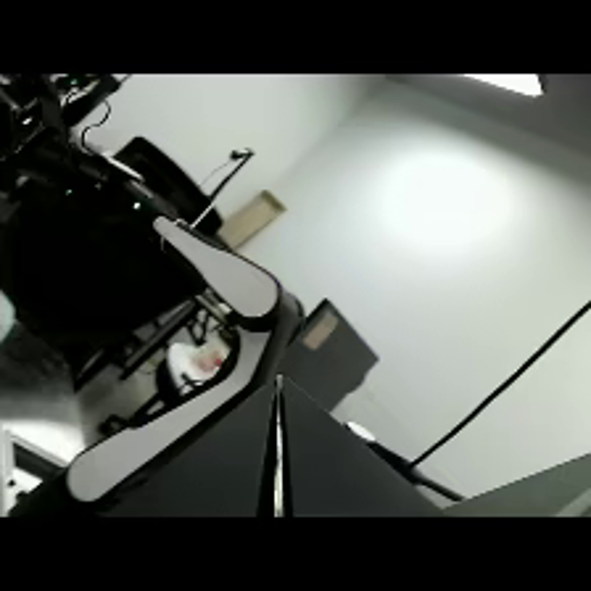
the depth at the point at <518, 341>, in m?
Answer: 3.355m
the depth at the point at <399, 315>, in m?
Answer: 3.852m
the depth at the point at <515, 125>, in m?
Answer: 4.288m
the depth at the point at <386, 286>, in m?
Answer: 4.039m
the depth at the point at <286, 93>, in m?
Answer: 4.862m
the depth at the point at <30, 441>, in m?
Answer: 0.873m
